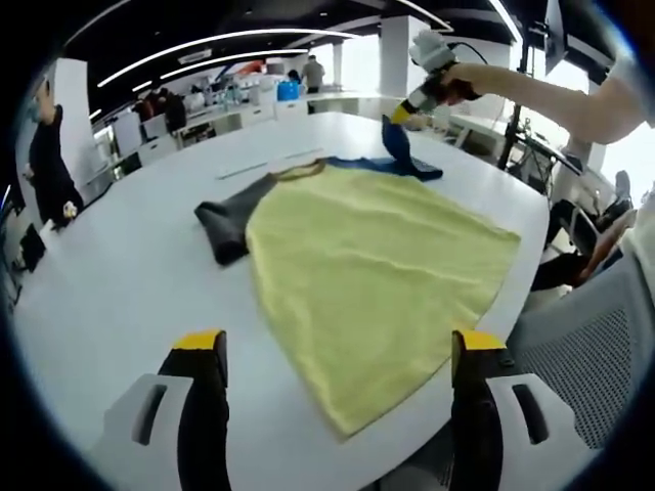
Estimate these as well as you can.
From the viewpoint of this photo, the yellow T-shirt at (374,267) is 249 mm away.
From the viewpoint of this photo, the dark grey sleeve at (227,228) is 281 mm away.
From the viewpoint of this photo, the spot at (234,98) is 3935 mm away.
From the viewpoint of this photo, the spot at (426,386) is 146 mm away.
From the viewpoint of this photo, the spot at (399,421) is 125 mm away.
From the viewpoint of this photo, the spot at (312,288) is 228 mm away.
